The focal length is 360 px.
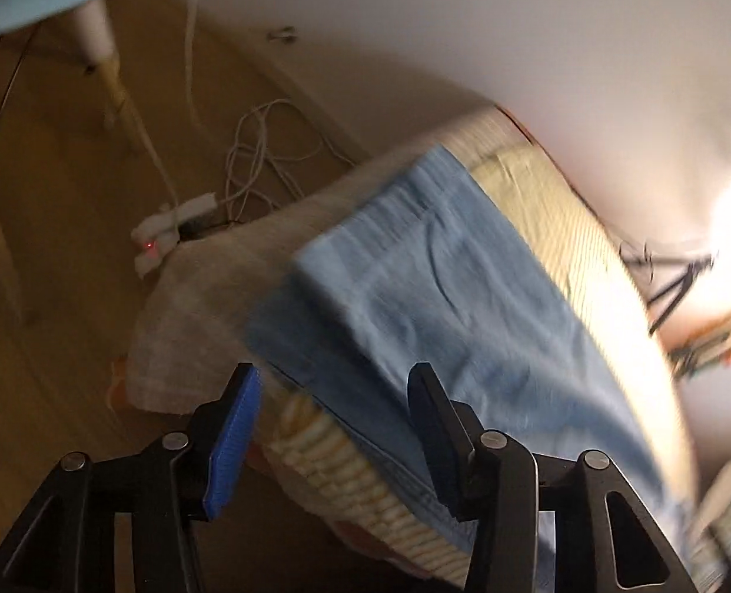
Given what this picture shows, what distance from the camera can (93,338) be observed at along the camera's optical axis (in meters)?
0.41

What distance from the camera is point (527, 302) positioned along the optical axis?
10.66 inches

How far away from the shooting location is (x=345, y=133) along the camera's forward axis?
2.682 feet

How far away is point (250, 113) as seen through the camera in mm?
724

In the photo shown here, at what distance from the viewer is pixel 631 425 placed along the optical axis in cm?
31.5

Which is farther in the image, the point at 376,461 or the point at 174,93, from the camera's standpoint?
the point at 174,93

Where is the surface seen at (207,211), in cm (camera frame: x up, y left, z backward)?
(12.8, 23.7, -49.9)

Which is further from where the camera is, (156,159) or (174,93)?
(174,93)

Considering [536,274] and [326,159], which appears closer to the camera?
[536,274]

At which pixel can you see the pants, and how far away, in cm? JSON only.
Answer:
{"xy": [459, 298], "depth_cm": 22.5}

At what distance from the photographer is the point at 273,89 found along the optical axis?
801 millimetres

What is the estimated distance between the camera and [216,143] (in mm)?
648

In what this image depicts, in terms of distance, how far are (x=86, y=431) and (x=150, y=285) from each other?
0.24m

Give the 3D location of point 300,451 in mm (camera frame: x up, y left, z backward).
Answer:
(-77, 31, -165)

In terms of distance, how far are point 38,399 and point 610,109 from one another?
1.04m

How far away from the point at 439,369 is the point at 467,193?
0.545ft

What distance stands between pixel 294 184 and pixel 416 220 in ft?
1.78

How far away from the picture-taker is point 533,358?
23.9 centimetres
